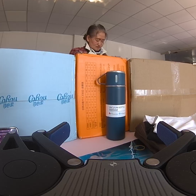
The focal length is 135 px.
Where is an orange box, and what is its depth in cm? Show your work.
Position in the image: (94, 95)
Edge pixels: (100, 55), (103, 135)
Span in the image = √((103 − 100)² + (135 − 55)²) = 80 px
Actual span ≈ 29.1 cm
Distance = focal length × actual span / span in the image = 135 × 29.1 / 80 = 49.1 cm
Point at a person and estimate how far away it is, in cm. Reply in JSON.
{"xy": [96, 42], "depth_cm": 91.7}
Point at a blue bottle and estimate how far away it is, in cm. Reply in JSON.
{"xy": [115, 105], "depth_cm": 43.2}
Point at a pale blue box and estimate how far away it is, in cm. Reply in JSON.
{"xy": [20, 92], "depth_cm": 29.6}
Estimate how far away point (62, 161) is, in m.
0.06
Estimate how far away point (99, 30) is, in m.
0.90
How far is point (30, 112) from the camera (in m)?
0.32
